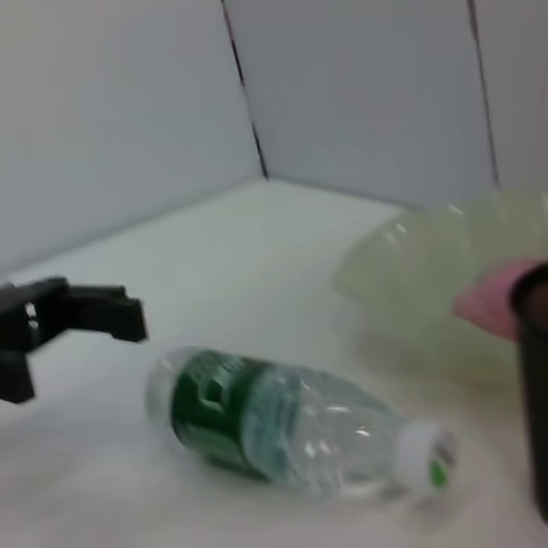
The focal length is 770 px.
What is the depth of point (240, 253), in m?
0.764
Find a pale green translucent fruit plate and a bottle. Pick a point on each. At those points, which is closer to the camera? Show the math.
Pale green translucent fruit plate: at (405, 272), depth ≈ 55.3 cm
Bottle: at (300, 428), depth ≈ 38.5 cm
Compare the depths: 38.5 < 55.3
Answer: bottle
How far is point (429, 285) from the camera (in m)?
0.557
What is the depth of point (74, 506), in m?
0.446
